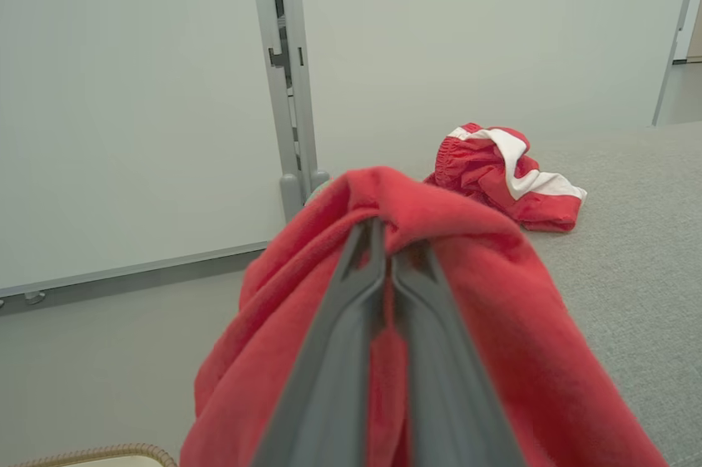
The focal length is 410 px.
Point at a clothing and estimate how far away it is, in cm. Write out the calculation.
Pixel: (486, 168)
Edges: (441, 142), (580, 206)
Size in the image = √((580 - 441)² + (206 - 142)²) = 153 px
Real size ≈ 15.3 cm
Depth = focal length × real size / size in the image = 410 × 15.3 / 153 = 41.0 cm
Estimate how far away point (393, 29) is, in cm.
82.4
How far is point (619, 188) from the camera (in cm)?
48.8
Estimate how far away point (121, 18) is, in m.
0.695
